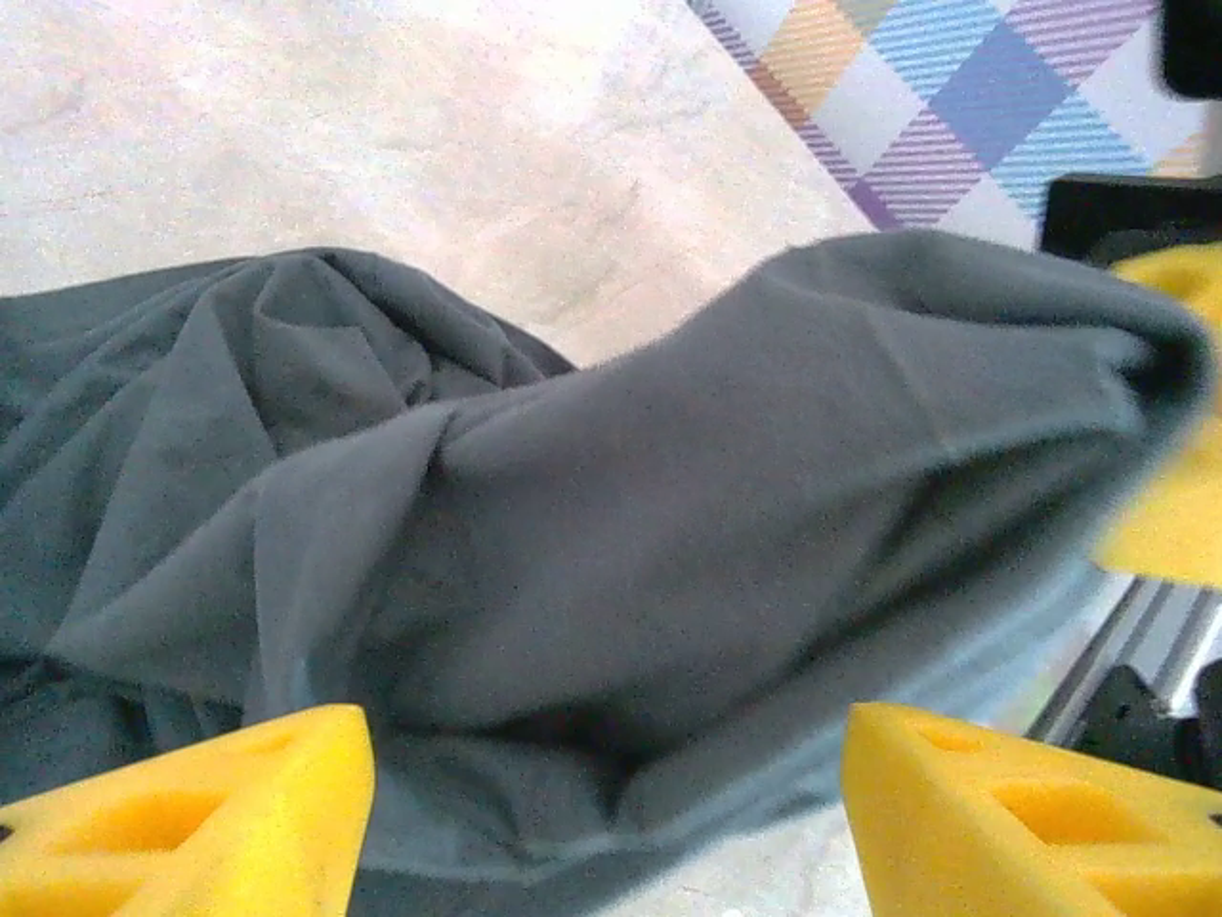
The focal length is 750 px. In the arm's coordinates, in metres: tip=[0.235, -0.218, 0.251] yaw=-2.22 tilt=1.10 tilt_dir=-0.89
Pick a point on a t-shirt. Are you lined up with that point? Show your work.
T-shirt: pixel (726, 516)
Where the gripper would land, going straight down: (332, 886)
Gap right in the image ≈ 0.026 m
Gap up in the image ≈ 0.041 m
Image right, in the arm's axes = (cos(yaw), sin(yaw)) = (cos(-2.22), sin(-2.22)) = (-0.605, -0.797)
Image up, in the arm's axes = (-sin(yaw), cos(yaw)) = (0.797, -0.605)
Move = gap right × image right + gap up × image up = 0.026 × (-0.605, -0.797) + 0.041 × (0.797, -0.605) = (0.017, -0.046) m
Goal = tip + move = (0.235, -0.218) + (0.017, -0.046) = (0.252, -0.264) m
Length of the move = √(0.017² + (-0.046)²) = 0.049 m
Lined up (within 0.02 m)? 0.049 ≥ 0.02, so no
